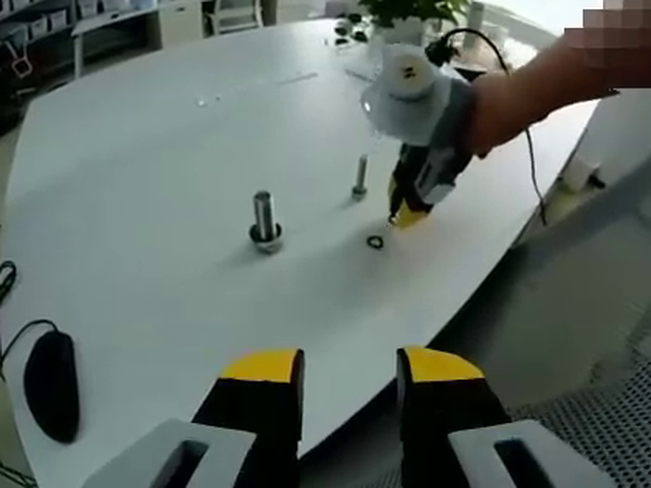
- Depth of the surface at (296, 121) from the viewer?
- 557mm
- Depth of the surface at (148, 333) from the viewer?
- 281mm
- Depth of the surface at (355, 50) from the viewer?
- 900mm
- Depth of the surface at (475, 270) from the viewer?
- 350mm
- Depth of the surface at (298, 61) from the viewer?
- 797mm
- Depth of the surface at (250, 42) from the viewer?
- 937mm
